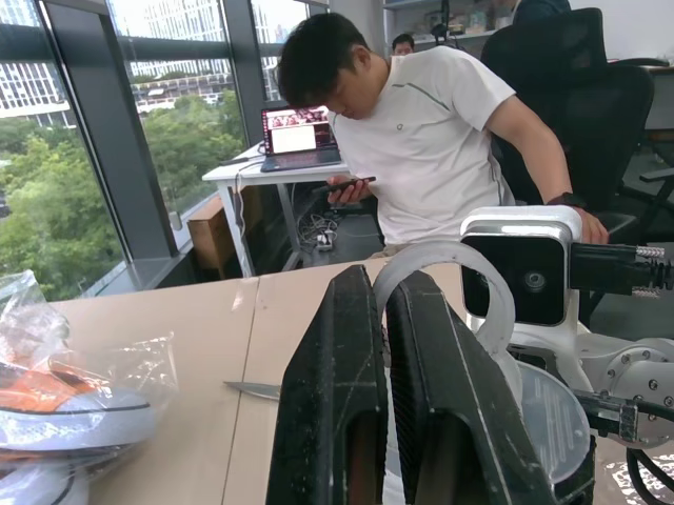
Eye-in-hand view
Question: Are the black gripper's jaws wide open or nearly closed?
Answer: Nearly closed

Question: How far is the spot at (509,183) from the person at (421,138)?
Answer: 12.0 inches

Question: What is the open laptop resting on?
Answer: A white table

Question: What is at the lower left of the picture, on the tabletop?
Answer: It is a clear plastic bag with orange and grey-white items inside.

